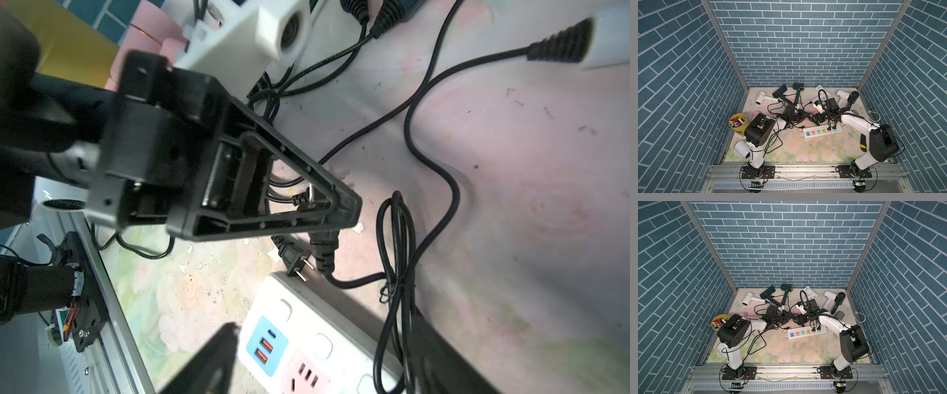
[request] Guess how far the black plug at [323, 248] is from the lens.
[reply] 14.1cm
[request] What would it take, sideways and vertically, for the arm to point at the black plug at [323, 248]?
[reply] Right by 0.4cm, then up by 0.1cm
